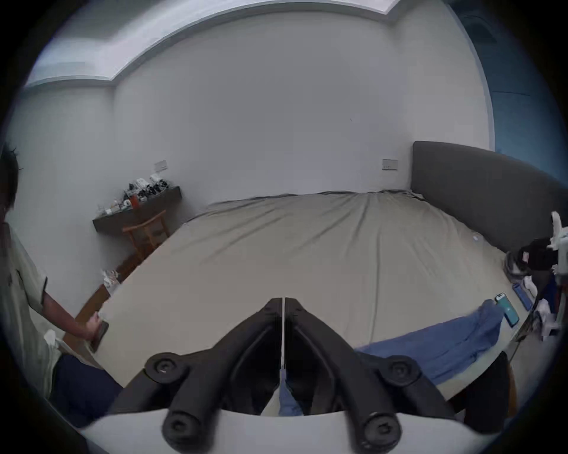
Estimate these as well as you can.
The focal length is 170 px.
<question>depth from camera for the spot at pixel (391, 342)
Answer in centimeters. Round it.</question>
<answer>29 cm</answer>
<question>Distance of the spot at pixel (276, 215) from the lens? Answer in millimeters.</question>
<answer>1070 mm</answer>
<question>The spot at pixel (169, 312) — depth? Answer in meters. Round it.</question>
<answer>0.44 m</answer>
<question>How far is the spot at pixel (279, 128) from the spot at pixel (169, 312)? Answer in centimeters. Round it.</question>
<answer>137 cm</answer>
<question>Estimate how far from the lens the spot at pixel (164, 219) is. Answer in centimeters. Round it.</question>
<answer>143 cm</answer>
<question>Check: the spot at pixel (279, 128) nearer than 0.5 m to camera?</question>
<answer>no</answer>
